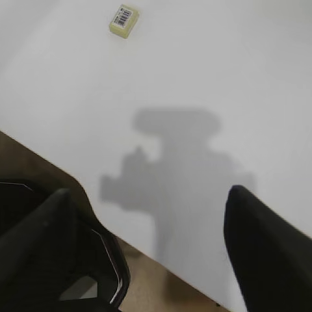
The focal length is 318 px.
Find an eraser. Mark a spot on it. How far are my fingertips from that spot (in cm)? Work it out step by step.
Where the fingertips would meet: at (152, 211), depth ≈ 12.1 cm
Eraser: at (123, 19), depth ≈ 34.9 cm
Forward = object depth - fingertip depth = 34.9 - 12.1 = 22.8 cm
Right of the fingertips ≈ -3.4 cm
Down from the fingertips ≈ -16.1 cm
Straight-line distance = sqrt(forward^2 + right^2 + down^2) = sqrt(22.8^2 + (-3.4)^2 + (-16.1)^2) = 28.1 cm
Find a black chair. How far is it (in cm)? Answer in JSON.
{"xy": [24, 247], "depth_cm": 7.9}
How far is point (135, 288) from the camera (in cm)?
94.9
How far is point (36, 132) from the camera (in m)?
0.326
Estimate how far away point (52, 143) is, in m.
0.323
